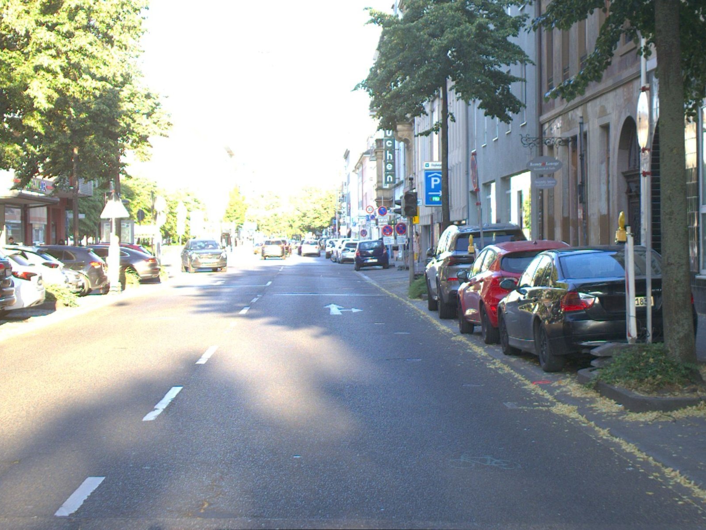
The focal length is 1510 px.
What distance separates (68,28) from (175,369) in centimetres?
1672

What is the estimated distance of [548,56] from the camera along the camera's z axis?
42805 mm

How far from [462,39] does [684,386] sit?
21.7 metres

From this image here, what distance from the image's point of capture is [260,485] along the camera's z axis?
964 centimetres

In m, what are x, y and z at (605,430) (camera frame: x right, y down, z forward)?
(2.11, 1.37, 12.66)

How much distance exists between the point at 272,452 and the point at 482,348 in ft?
35.6

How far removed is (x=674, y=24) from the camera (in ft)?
46.2

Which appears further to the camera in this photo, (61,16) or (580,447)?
(61,16)

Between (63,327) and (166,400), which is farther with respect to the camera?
(63,327)

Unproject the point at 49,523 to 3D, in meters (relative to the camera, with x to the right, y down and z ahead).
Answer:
(-1.66, 1.40, 8.25)

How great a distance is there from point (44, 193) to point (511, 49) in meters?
28.1

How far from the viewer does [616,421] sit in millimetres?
12942

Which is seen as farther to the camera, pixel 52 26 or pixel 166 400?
pixel 52 26

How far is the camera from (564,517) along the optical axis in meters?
8.62

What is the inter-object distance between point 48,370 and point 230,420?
5.77 m

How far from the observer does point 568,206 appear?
41704mm

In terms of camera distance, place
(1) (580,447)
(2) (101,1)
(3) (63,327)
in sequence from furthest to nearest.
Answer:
1. (2) (101,1)
2. (3) (63,327)
3. (1) (580,447)

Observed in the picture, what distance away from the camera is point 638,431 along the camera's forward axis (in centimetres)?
1225

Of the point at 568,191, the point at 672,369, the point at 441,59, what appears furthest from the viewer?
the point at 568,191

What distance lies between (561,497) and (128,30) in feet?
83.7

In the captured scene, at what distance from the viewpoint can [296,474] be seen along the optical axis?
32.5 feet

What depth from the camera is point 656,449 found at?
440 inches

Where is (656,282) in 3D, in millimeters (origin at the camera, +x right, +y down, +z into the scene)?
(3331, 197, 16650)
